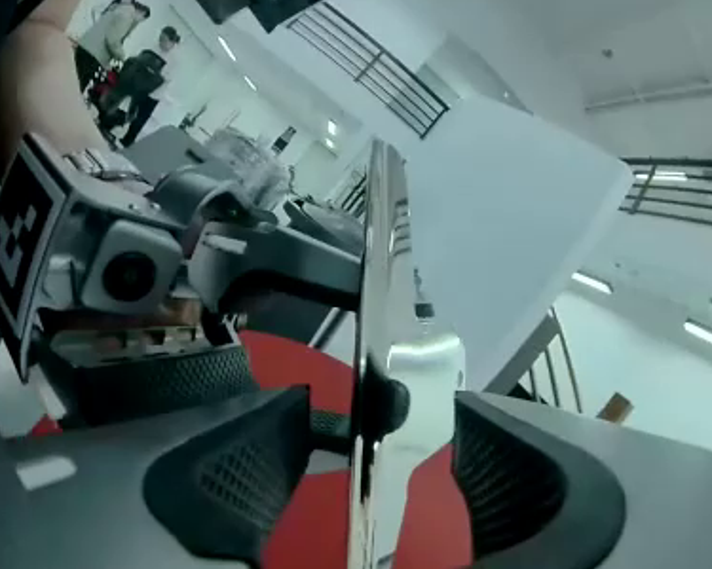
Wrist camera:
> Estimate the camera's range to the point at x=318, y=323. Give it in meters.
1.136
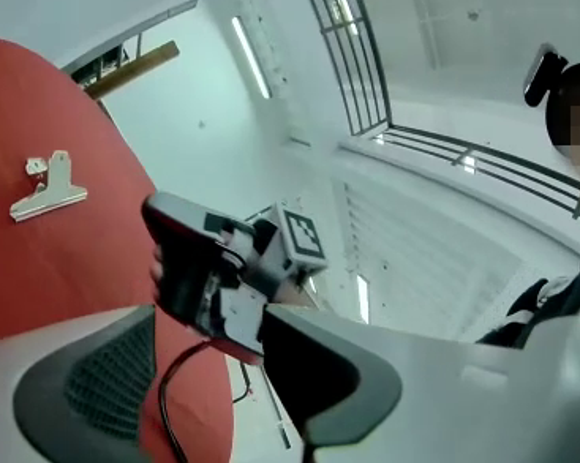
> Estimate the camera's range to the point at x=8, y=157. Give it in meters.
0.146
